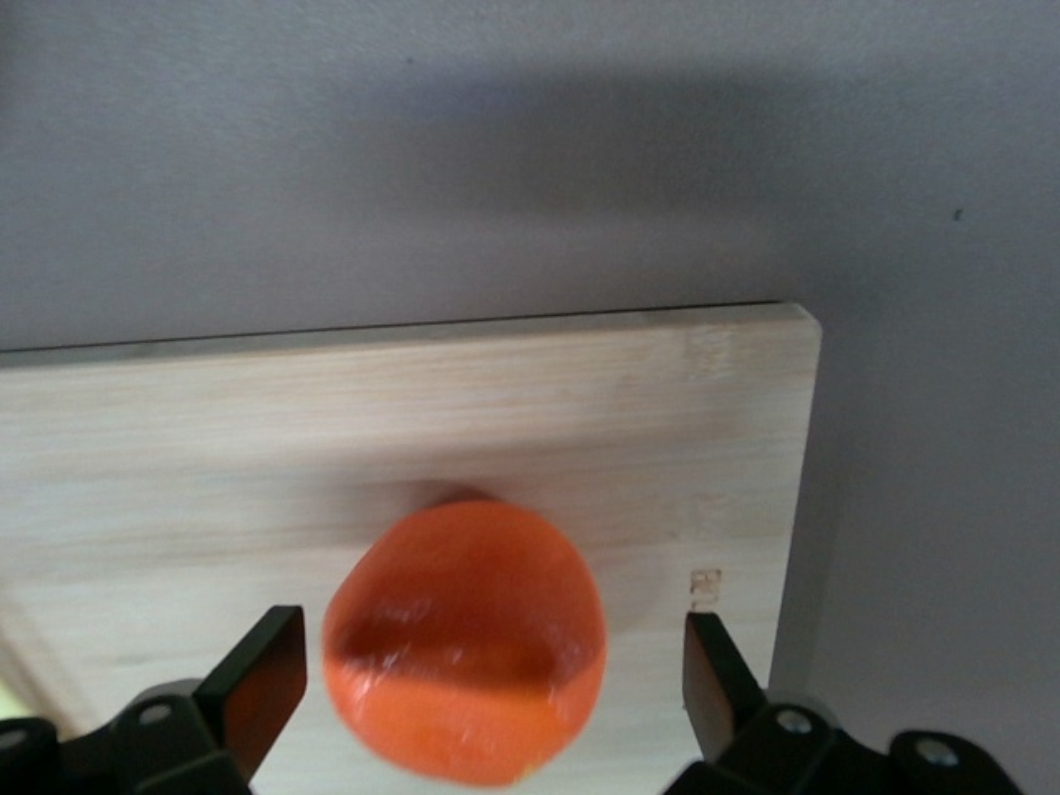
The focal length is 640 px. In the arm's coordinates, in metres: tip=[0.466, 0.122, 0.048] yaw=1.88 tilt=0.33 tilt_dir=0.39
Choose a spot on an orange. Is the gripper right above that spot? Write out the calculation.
Orange: at (467, 641)
Spot straight below the gripper: (494, 647)
Gap right in the picture: about -0.005 m
Gap up in the picture: about 0.014 m
Picture right, in the arm's axes = (cos(yaw), sin(yaw)) = (cos(1.88), sin(1.88)) = (-0.304, 0.953)
Picture up, in the arm's axes = (-sin(yaw), cos(yaw)) = (-0.953, -0.304)
Move = gap right * picture right + gap up * picture up = -0.005 * (-0.304, 0.953) + 0.014 * (-0.953, -0.304) = (-0.012, -0.009) m
New position = tip + move = (0.466, 0.122) + (-0.012, -0.009) = (0.454, 0.113) m
Length of the move = sqrt((-0.012)^2 + (-0.009)^2) = 0.015 m
Lined up (within 0.02 m)? 0.015 < 0.02, so yes
